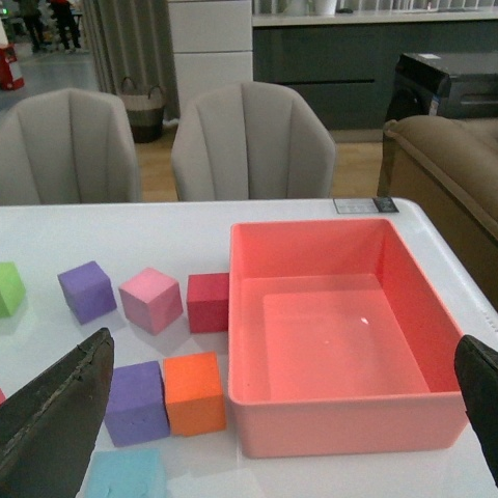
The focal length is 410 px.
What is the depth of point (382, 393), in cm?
49.3
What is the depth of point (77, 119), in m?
1.123
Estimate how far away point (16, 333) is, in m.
0.595
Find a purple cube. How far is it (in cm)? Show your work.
Position in the image: (137, 400)
Edge pixels: (127, 366), (140, 442)
Apparent size = sqrt((140 - 127)^2 + (442 - 366)^2) = 77 px
True size ≈ 8.2 cm
Depth = focal length * true size / apparent size = 410 * 8.2 / 77 = 43.7 cm
